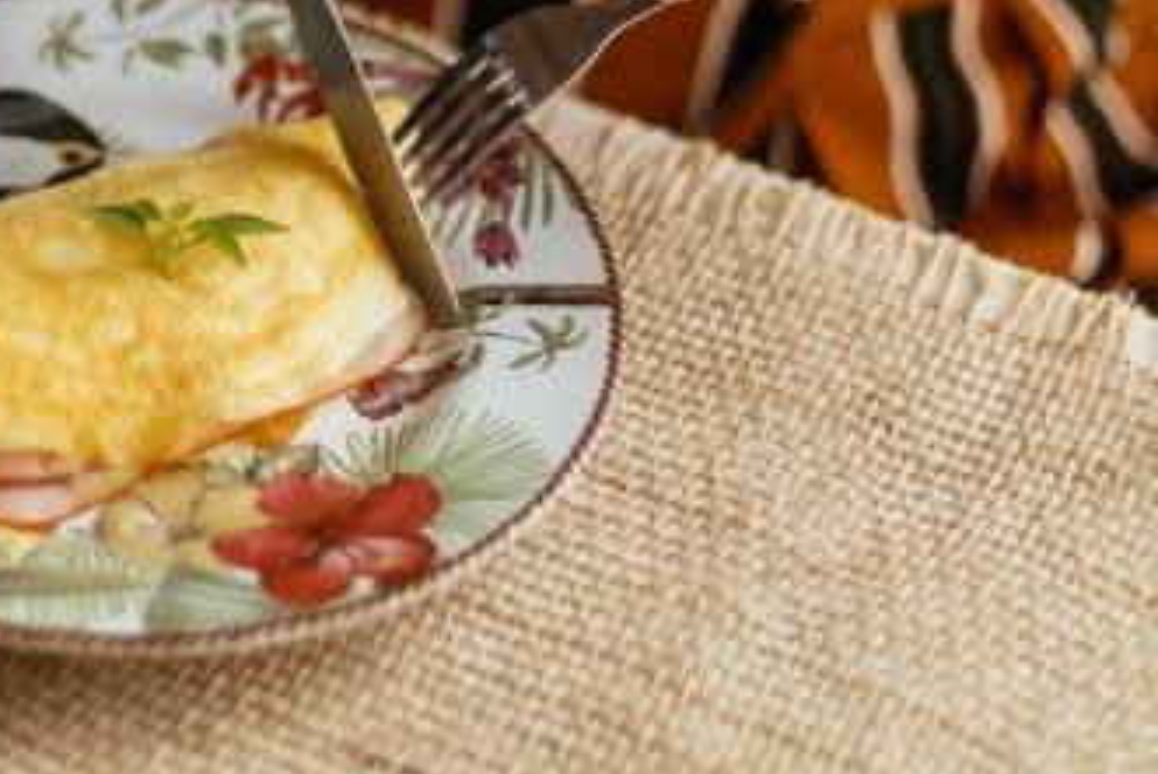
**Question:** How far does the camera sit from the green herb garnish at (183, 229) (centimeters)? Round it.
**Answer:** Approximately 104 centimeters.

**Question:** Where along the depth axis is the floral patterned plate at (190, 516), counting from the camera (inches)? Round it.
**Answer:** About 39 inches.

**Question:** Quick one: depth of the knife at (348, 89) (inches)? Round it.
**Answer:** The knife at (348, 89) sits about 42 inches away.

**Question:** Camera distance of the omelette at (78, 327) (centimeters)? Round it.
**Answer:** That's 102 centimeters.

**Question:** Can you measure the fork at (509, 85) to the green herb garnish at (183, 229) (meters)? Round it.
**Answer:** Somewhere around 0.09 meters.

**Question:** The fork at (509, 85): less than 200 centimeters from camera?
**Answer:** yes

